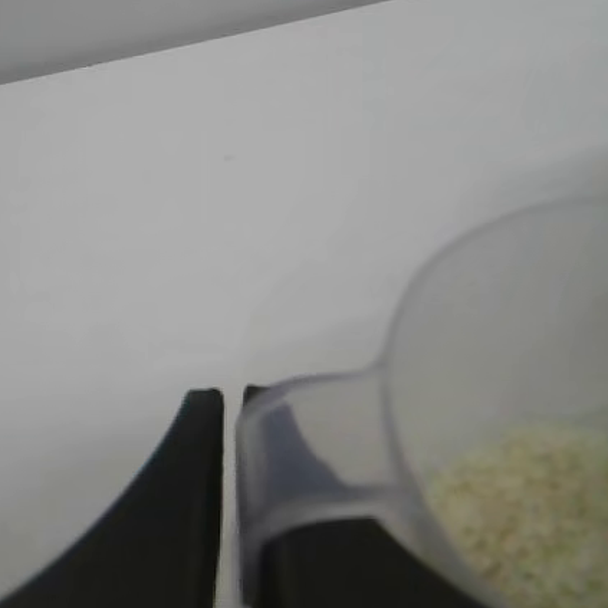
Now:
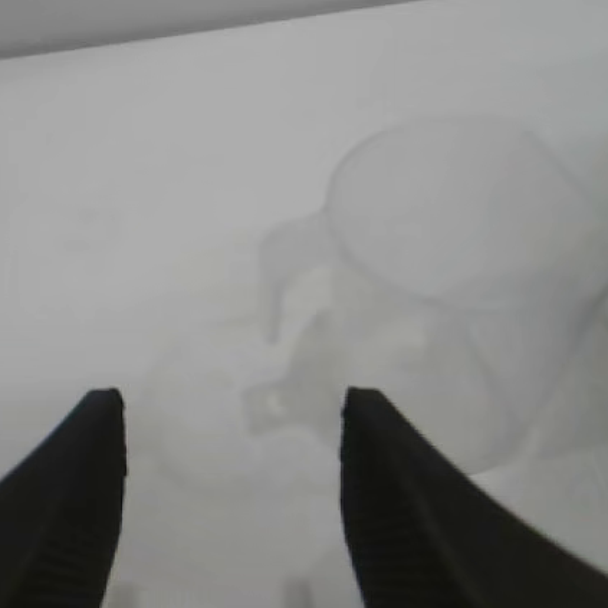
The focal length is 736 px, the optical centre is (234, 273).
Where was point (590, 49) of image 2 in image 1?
[516, 32]
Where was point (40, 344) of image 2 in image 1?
out of view
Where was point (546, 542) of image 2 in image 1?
on the gripper
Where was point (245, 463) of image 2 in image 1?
out of view
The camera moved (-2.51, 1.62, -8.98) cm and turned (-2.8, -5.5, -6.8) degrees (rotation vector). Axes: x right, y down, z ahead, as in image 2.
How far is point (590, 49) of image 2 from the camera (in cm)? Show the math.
Same point in image 1: (516, 32)
Lens distortion: small
With the camera's turn undone = (516, 32) rotated by (2.8, 5.5, 6.8) degrees = (637, 21)
Parallax in x = 637 − 590 = 47 px
Pixels from centre = 637 − 234 = 403 px
Depth = (focal length × move right − pixels from centre × move ahead) / parallax = (736 × (-2.51) − 403 × (-8.98)) / 47 = (-1847.36 − (-3618.94)) / 47 = 1771.58 / 47 = 37.7 cm
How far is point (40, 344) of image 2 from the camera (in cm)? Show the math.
Same point in image 1: out of view, so can't triangulate
Estimated depth ≈ 24.7 cm
